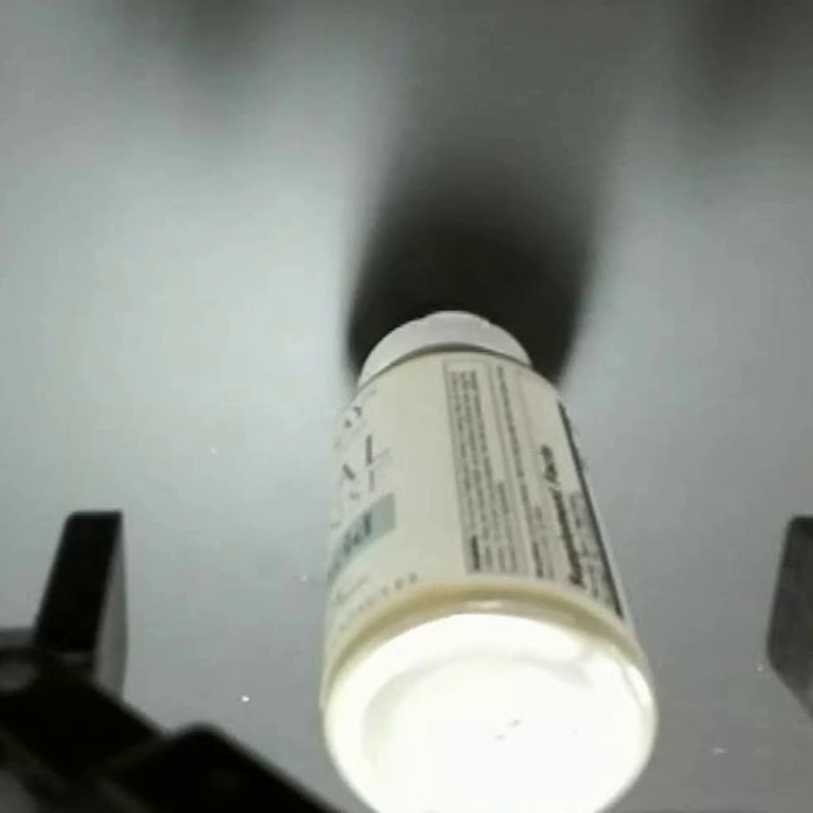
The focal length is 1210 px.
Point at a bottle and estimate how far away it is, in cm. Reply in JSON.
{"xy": [484, 675], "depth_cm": 17.7}
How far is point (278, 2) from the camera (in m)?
0.236
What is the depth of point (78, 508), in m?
0.301
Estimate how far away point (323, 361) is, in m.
0.274
